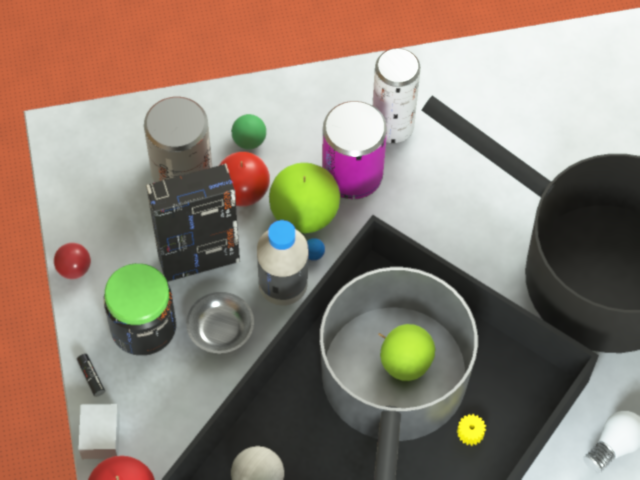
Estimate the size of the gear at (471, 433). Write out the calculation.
Physical size ≈ 3.0 cm
Opposite edges: (471, 416), (471, 443)
Size in pixels = 443 - 416 = 27 px
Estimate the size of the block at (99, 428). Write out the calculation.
Physical size ≈ 5.9 cm
Opposite edges: (99, 404), (99, 458)
Size in pixels = 458 - 404 = 54 px
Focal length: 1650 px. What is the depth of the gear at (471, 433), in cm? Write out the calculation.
Distance = focal length × physical size / size in pixels = 1650 × 3.0 / 27 = 183.3 cm
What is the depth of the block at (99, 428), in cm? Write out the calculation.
Distance = focal length × physical size / size in pixels = 1650 × 5.9 / 54 = 180.3 cm
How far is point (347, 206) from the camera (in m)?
1.971
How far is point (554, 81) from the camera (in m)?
2.056
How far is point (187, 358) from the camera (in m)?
1.877
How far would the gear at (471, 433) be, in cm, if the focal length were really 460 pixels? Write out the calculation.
Distance = focal length × physical size / size in pixels = 460 × 3.0 / 27 = 51.1 cm
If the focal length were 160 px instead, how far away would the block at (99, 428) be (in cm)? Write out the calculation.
Distance = focal length × physical size / size in pixels = 160 × 5.9 / 54 = 17.5 cm
